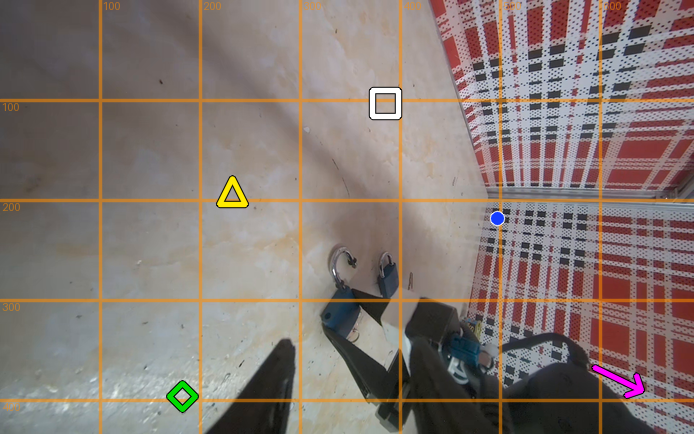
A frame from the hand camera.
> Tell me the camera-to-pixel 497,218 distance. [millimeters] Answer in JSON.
{"estimate_mm": 894}
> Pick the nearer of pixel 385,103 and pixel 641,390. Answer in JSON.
{"estimate": "pixel 385,103"}
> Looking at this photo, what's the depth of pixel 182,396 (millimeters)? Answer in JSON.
{"estimate_mm": 165}
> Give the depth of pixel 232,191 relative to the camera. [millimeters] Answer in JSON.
{"estimate_mm": 180}
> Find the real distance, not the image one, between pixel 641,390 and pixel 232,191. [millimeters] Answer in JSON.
{"estimate_mm": 976}
